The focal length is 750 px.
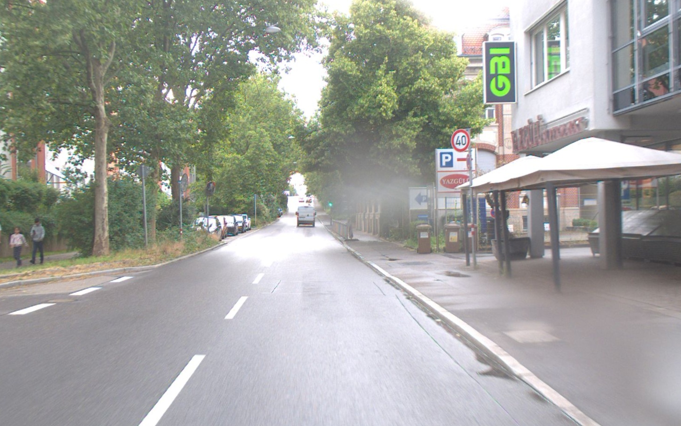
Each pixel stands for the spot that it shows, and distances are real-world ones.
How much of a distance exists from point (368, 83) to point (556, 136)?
22.4 metres

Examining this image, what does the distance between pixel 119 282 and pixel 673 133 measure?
13.8 metres

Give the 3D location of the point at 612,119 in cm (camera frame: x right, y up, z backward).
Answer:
(605, 198, -1689)

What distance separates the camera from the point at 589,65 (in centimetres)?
1731

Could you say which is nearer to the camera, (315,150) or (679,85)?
(679,85)

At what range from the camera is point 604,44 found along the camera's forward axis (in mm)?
16378

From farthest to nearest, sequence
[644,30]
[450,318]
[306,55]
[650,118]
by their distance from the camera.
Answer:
1. [306,55]
2. [650,118]
3. [644,30]
4. [450,318]

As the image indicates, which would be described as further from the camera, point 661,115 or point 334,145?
point 334,145

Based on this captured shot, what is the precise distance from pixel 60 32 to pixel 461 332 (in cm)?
1338

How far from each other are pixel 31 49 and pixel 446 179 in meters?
15.9

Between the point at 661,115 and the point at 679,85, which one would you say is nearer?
the point at 679,85

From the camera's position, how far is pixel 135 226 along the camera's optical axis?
85.7ft

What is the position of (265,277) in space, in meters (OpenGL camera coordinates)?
(-1.85, -1.50, -18.44)

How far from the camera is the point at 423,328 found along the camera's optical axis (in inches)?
410

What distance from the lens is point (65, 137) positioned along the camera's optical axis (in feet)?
111

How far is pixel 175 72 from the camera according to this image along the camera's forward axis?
30.7 meters

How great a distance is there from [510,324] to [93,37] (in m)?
15.5

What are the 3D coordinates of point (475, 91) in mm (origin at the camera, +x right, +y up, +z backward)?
(6923, 5908, -38625)

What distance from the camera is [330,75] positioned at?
129 feet

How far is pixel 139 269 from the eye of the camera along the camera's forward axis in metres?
20.6

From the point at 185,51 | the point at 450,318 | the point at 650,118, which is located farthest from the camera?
the point at 185,51

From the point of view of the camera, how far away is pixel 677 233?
57.5 feet

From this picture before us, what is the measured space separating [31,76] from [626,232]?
15.6 meters
